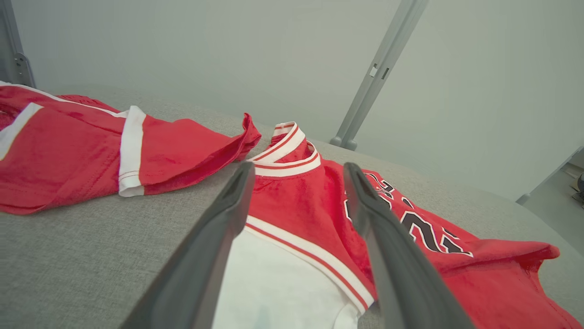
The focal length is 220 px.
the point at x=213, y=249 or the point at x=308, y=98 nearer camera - the point at x=213, y=249
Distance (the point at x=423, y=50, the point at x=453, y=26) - 0.084m
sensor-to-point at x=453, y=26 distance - 0.533m
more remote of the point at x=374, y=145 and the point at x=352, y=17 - the point at x=374, y=145
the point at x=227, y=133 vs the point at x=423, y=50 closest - the point at x=227, y=133
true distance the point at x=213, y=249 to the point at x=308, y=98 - 0.589m
